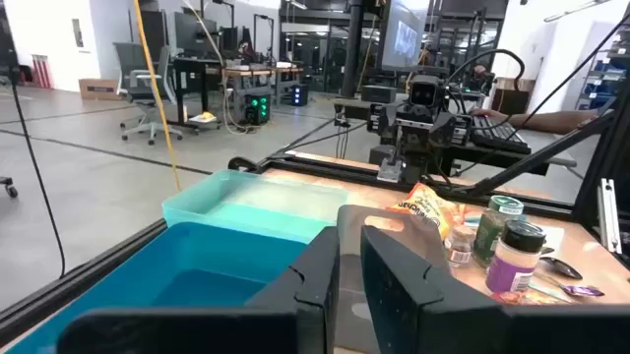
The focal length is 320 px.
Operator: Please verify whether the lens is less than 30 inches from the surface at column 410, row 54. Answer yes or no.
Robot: no
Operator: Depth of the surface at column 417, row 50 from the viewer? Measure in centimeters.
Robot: 139.7 centimeters
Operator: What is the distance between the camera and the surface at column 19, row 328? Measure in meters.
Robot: 0.320 meters
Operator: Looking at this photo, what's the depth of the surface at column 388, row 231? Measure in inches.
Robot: 18.8 inches
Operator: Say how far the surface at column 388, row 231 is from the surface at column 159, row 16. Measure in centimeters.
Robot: 528.9 centimeters
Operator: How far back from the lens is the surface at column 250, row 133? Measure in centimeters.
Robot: 467.0 centimeters
